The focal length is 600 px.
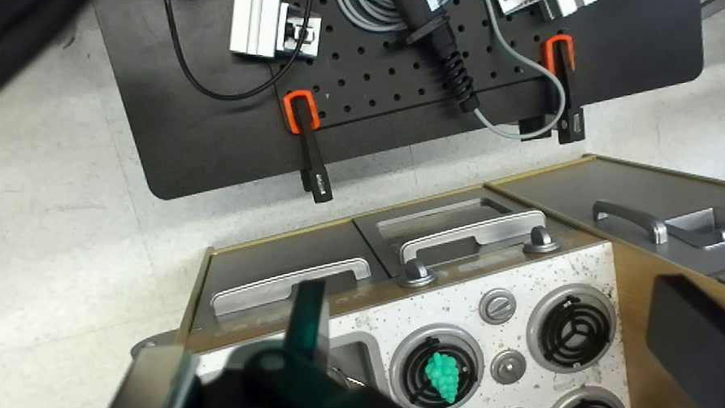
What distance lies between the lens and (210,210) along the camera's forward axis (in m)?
1.31

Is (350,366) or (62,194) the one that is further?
(62,194)

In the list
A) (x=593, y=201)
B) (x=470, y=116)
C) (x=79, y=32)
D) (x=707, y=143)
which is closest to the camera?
(x=470, y=116)

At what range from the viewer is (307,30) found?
0.73 meters

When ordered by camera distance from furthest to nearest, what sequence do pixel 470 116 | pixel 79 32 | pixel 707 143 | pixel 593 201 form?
pixel 707 143, pixel 79 32, pixel 593 201, pixel 470 116

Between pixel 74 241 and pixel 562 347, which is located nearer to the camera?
pixel 562 347

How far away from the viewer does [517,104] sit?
80.8 centimetres

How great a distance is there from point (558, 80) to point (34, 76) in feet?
3.21

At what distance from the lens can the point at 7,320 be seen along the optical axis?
51.32 inches

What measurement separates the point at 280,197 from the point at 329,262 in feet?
1.15

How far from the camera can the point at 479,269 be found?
844 mm

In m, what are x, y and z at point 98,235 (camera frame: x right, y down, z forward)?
(-0.559, 0.068, 1.291)

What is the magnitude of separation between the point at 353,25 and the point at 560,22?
0.28m

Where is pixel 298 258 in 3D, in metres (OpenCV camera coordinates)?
(-0.115, 0.099, 1.081)

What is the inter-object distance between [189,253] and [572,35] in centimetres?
91.5

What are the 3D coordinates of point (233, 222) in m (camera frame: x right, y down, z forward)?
(-0.283, 0.041, 1.327)

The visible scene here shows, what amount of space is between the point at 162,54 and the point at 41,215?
71.3 cm

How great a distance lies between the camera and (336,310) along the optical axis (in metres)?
0.82

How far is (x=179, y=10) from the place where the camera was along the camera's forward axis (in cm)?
71.8

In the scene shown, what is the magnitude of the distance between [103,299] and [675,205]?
1.16 meters

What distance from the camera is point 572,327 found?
2.749 feet

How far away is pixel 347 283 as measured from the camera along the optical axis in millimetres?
915

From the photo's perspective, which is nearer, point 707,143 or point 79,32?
point 79,32
